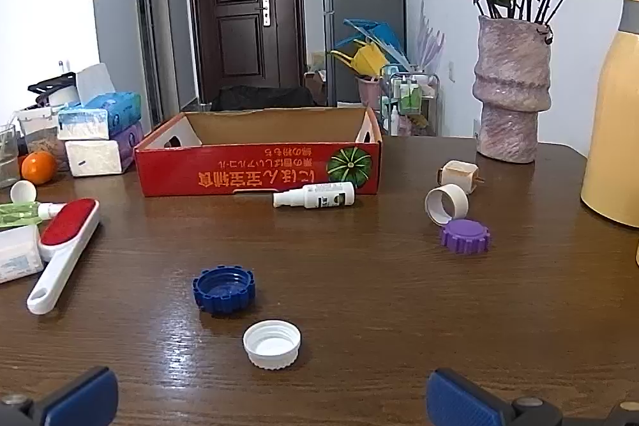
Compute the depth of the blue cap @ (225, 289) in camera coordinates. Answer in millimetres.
422 millimetres.
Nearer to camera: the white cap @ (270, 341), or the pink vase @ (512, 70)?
The white cap.
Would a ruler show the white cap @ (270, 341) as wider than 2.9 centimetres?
Yes.
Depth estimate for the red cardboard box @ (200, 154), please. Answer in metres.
0.615 metres.
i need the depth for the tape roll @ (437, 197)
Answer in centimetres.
53.5 centimetres.
